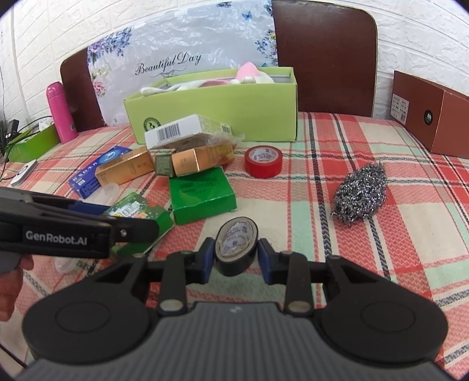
> If we cropped this photo down to only its right half, would the brown box @ (x=135, y=163) still be in it?
No
> If we cropped this photo down to only its right half, would the brown box @ (x=135, y=163) still be in it?
No
> Which way should the wrist camera pan, right or left, to bring the blue medicine carton @ (x=83, y=183) to the middle of the image?
Left
> To get the blue medicine carton @ (x=83, y=183) more centred, should the arm rotate the camera a bit right?
No
